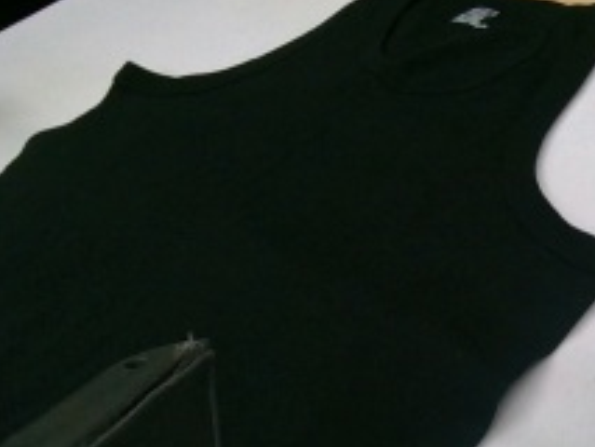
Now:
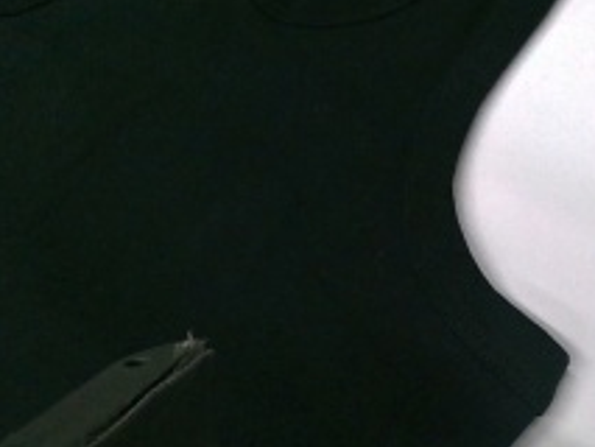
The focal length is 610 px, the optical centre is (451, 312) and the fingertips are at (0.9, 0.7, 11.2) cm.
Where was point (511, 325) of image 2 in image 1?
[584, 241]
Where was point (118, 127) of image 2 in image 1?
[291, 153]
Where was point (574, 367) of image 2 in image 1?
out of view
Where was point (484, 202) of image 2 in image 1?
[559, 181]
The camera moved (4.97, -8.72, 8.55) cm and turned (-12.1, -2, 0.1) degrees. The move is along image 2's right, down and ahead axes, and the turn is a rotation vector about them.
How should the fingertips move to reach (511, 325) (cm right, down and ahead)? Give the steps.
In image 1: (584, 241)
Lens distortion: small
With the camera's turn undone = (584, 241) rotated by (12.1, 2, -0.1) degrees = (613, 104)
Parallax in y = 104 - 325 = -221 px
Pixels from centre = 104 - 312 = -208 px
Depth = (focal length * move down - pixels from centre * move ahead) / parallax = (610 * (-8.72) - (-208) * 8.55) / (-221) = (-5319.2 - (-1778.4)) / (-221) = -3540.8 / (-221) = 16.0 cm
Right of the camera = (x - centre x) * depth / focal length = (511 - 451) * 16.0 / 610 = 1.6 cm
Down from the camera = (y - centre y) * depth / focal length = (325 - 312) * 16.0 / 610 = 0.3 cm
Offset = (right, down, depth) - fingertips = (1.6, 0.3, 16.0) - (0.9, 0.7, 11.2) = (0.7, -0.4, 4.8) cm
Between the fingers? no
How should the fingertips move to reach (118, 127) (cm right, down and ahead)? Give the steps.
In image 1: (291, 153)
Lens distortion: small
With the camera's turn undone = (291, 153) rotated by (12.1, 2, -0.1) degrees = (301, 8)
Parallax in x = 301 - 118 = 183 px
Pixels from centre = 301 - 451 = -150 px
Depth = (focal length * move right - pixels from centre * move ahead) / parallax = (610 * 4.97 - (-150) * 8.55) / 183 = (3031.7 - (-1282.5)) / 183 = 4314.2 / 183 = 23.6 cm
Right of the camera: about -13.0 cm
Down from the camera: about -7.3 cm
Offset = (right, down, depth) - fingertips = (-13.0, -7.3, 23.6) - (0.9, 0.7, 11.2) = (-13.9, -8.0, 12.4) cm
Between the fingers? no
